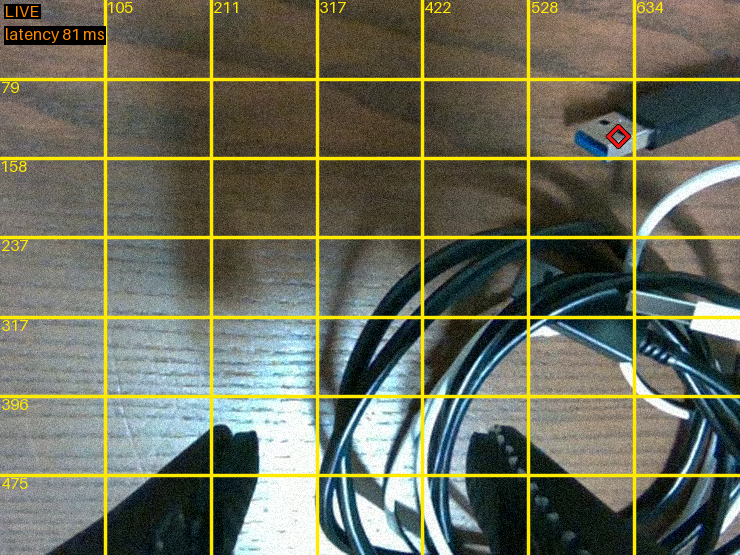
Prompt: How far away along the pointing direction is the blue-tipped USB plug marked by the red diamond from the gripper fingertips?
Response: 0.047 meters.

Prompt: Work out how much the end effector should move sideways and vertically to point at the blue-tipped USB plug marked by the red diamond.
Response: 0.060 meters right and 0.051 meters up.

